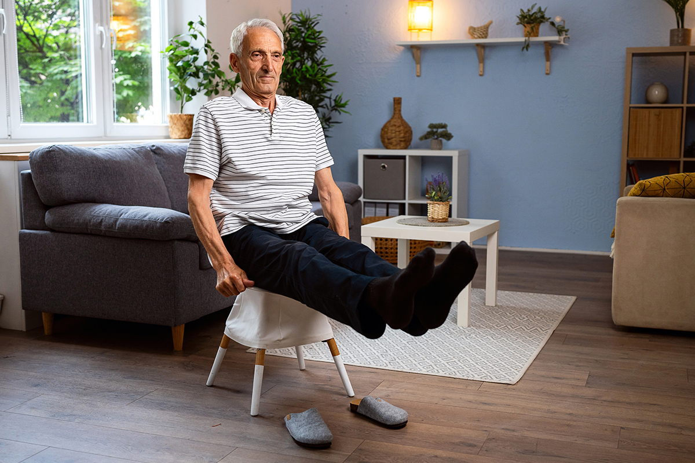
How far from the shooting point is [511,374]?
2365 mm

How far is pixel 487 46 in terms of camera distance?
4.93 m

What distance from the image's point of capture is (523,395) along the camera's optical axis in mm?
2176

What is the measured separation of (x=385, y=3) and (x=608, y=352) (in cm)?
346

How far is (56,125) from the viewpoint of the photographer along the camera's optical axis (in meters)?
3.58

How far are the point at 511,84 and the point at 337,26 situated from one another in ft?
4.74

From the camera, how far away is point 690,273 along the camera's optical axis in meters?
2.74

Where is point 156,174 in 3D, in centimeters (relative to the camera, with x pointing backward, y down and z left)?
(-324, -27, 91)

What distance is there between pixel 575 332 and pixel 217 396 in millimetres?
1569

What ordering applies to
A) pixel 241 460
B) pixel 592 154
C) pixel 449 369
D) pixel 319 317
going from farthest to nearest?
pixel 592 154, pixel 449 369, pixel 319 317, pixel 241 460

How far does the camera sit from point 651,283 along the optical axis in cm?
281

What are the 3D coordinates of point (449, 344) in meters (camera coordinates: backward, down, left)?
(-2.75, 0.46, -0.41)

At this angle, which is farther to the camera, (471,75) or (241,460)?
(471,75)

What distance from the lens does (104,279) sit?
2.69m

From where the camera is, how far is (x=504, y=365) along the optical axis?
247 centimetres

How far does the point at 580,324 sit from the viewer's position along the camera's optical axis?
3.03 meters

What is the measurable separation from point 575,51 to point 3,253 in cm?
380

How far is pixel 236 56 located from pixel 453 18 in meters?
3.29

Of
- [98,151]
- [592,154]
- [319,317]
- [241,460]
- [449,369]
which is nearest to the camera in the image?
[241,460]

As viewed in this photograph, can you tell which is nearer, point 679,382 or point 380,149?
point 679,382

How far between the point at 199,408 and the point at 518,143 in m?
3.54

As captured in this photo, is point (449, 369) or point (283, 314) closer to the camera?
point (283, 314)

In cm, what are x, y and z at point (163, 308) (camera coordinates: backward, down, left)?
(-259, 30, 70)
